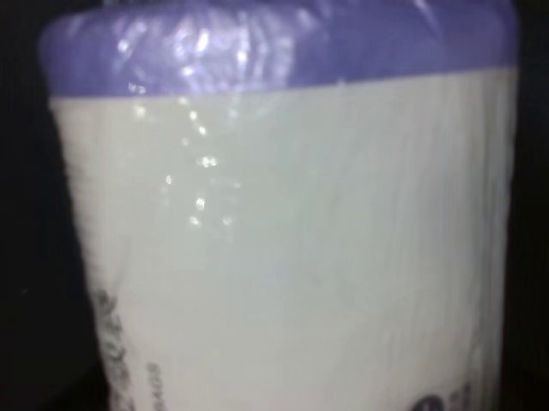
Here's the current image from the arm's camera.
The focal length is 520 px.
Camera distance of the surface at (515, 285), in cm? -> 16.6
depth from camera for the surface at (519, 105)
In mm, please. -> 158
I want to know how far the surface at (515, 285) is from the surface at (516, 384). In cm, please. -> 7.7
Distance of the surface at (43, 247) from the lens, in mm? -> 158
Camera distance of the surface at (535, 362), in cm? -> 17.1
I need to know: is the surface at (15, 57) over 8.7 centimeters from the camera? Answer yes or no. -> yes
